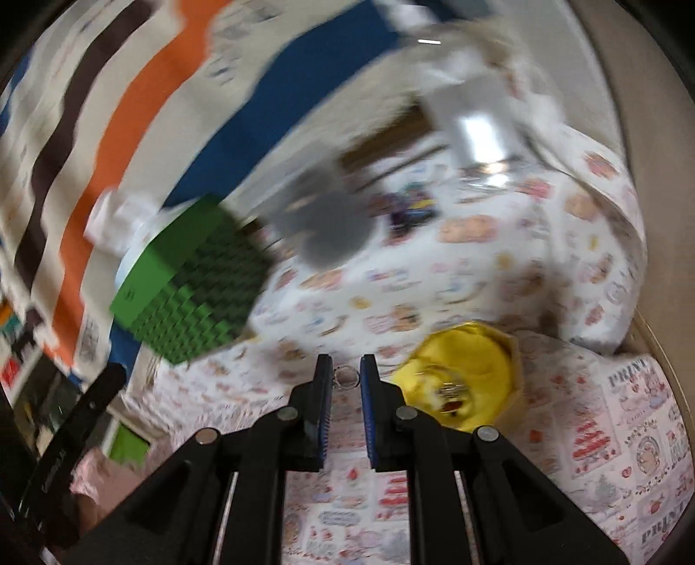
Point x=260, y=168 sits 269 mm from the camera.
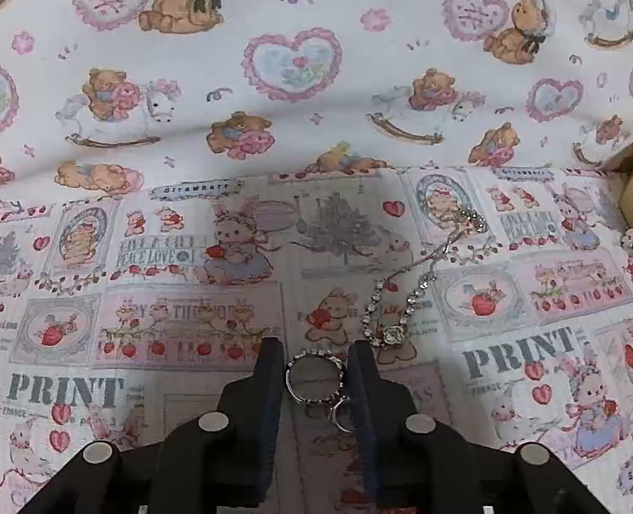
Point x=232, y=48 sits 122 mm from the camera.
